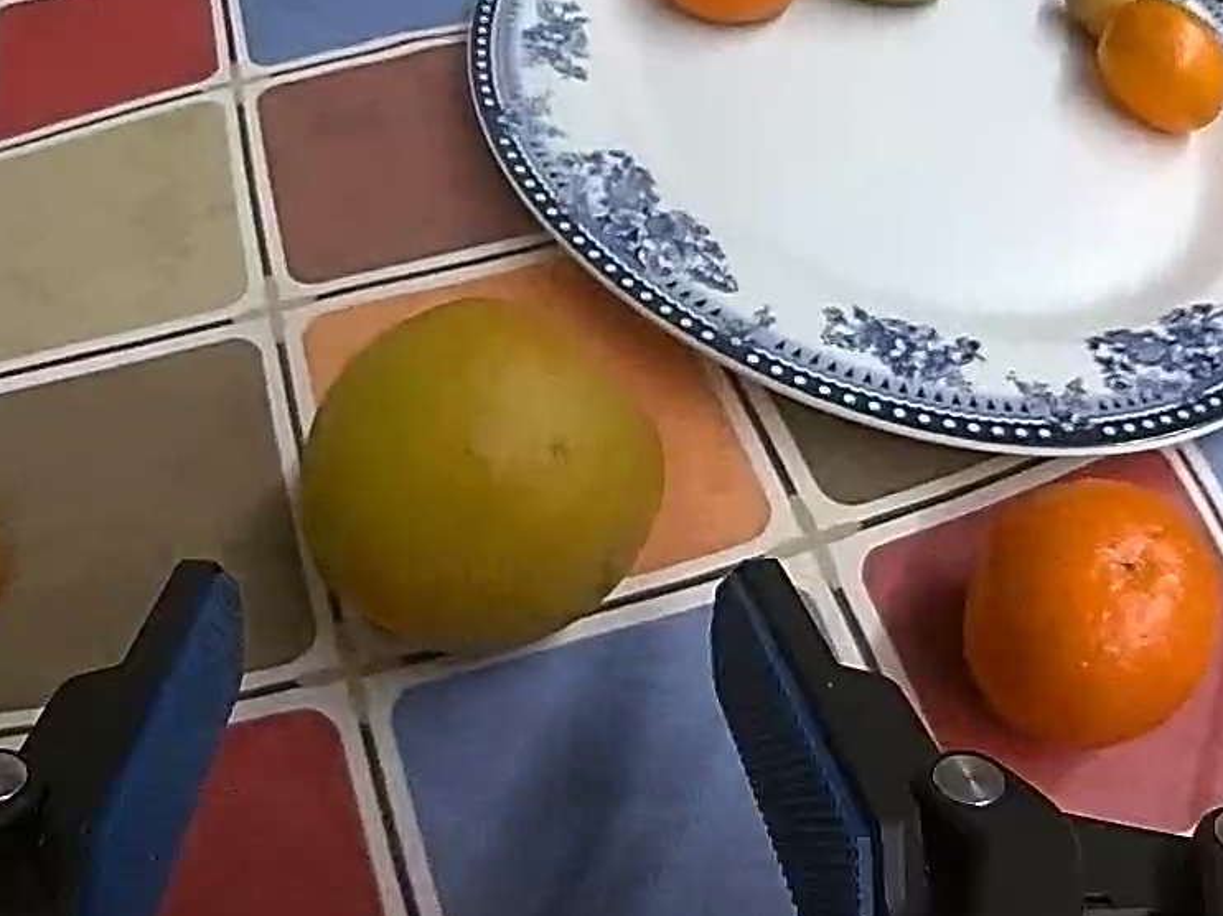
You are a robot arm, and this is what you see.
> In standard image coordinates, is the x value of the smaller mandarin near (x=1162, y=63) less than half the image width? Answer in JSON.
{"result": "no"}
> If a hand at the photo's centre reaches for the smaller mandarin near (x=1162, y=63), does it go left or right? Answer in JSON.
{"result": "right"}
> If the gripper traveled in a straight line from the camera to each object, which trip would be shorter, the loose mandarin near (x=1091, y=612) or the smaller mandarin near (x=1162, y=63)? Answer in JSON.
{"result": "the loose mandarin"}
